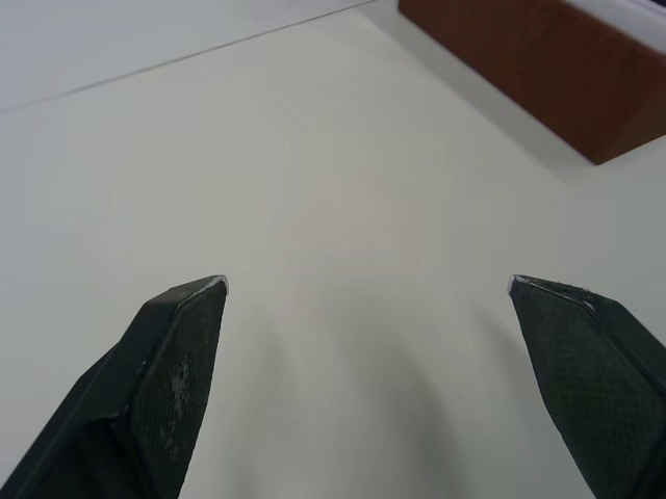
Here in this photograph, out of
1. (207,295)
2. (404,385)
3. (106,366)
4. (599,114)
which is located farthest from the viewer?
(599,114)

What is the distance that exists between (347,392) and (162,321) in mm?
85

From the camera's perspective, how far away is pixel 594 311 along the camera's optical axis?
7.0 cm

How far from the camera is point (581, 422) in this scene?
0.072 m

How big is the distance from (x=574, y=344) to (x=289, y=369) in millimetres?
91

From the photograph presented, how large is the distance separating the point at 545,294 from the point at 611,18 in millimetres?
162

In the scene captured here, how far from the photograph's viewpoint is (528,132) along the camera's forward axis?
0.745ft

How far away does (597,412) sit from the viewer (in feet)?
0.222

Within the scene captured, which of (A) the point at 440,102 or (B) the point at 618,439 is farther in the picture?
(A) the point at 440,102

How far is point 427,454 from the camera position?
126 millimetres

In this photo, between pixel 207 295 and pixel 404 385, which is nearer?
pixel 207 295

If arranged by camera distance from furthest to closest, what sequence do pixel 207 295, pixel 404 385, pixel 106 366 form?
pixel 404 385
pixel 207 295
pixel 106 366

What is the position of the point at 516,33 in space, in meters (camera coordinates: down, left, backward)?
(-0.114, -0.098, -0.215)

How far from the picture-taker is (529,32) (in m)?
0.210

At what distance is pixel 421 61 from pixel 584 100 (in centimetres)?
10.8

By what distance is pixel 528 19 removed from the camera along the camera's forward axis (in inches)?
8.17

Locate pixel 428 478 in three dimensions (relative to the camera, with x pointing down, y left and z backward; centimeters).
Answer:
(6.8, -2.9, -12.1)

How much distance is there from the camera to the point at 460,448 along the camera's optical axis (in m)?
0.125

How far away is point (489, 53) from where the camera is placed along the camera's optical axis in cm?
23.4

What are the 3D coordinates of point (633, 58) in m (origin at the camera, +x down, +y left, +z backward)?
(-0.082, -0.129, -0.174)

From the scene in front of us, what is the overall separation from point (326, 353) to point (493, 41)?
0.652 feet

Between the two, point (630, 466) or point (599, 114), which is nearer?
point (630, 466)
